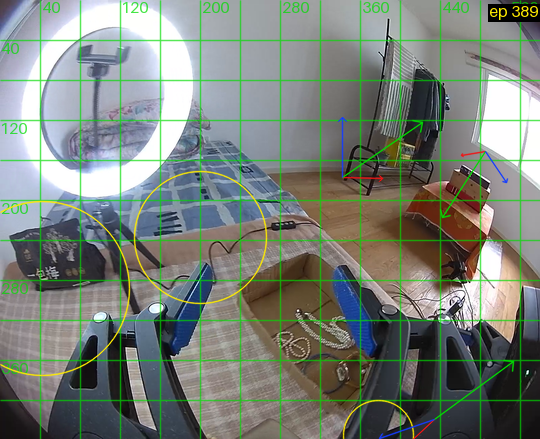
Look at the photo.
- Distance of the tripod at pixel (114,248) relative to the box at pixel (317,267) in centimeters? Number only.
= 36.5
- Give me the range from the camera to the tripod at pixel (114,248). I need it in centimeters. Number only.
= 25.9
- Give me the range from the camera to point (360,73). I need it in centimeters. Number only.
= 156.1
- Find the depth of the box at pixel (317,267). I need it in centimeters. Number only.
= 38.7
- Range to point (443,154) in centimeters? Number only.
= 202.5
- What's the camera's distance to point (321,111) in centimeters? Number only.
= 165.4
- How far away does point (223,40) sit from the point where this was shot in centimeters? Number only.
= 104.3
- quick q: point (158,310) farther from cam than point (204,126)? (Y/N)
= N.
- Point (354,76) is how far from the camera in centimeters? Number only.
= 156.3
